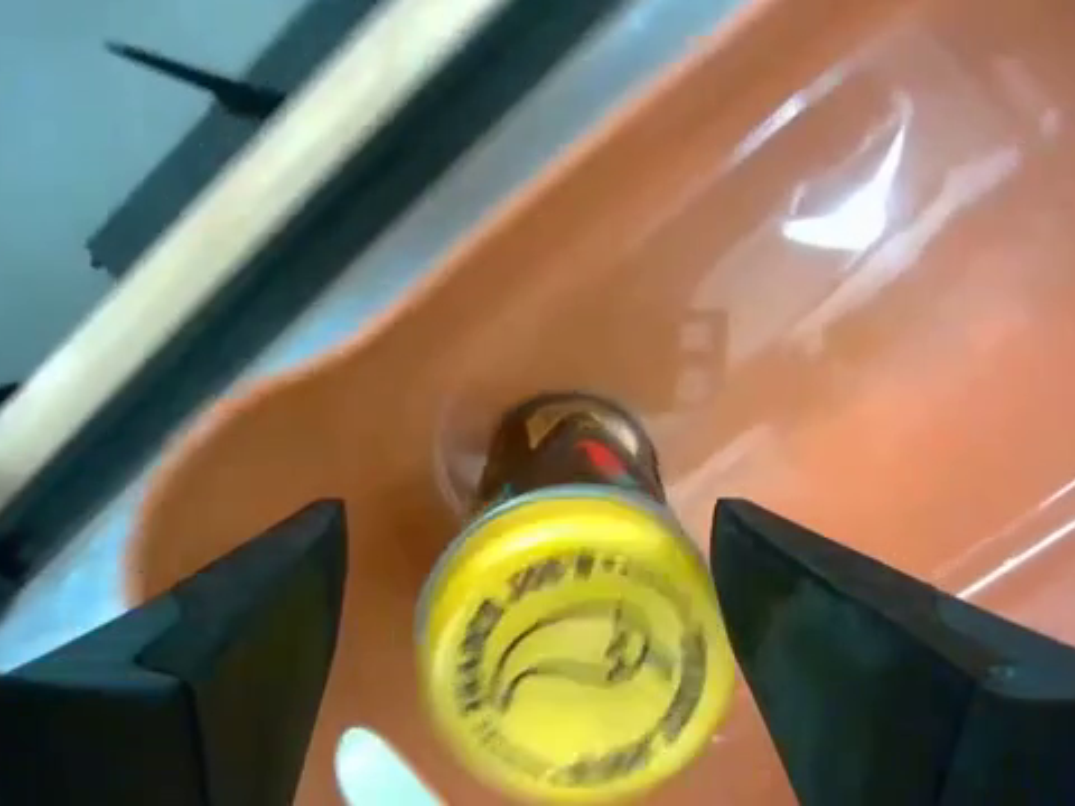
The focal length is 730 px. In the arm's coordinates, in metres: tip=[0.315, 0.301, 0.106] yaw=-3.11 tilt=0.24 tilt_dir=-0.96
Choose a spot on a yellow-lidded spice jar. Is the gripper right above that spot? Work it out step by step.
Yellow-lidded spice jar: at (576, 639)
Going straight down, the gripper lands at: (537, 535)
Gap right in the picture ≈ 0.006 m
Gap up in the picture ≈ -0.012 m
Picture right, in the arm's axes = (cos(yaw), sin(yaw)) = (cos(-3.11), sin(-3.11)) = (-1.000, -0.032)
Picture up, in the arm's axes = (-sin(yaw), cos(yaw)) = (0.032, -1.000)
Move = gap right × picture right + gap up × picture up = 0.006 × (-1.000, -0.032) + (-0.012) × (0.032, -1.000) = (-0.006, 0.012) m
Goal = tip + move = (0.315, 0.301) + (-0.006, 0.012) = (0.309, 0.313) m
Length of the move = √((-0.006)² + 0.012²) = 0.013 m
Lined up (within 0.02 m)? 0.013 < 0.02, so yes
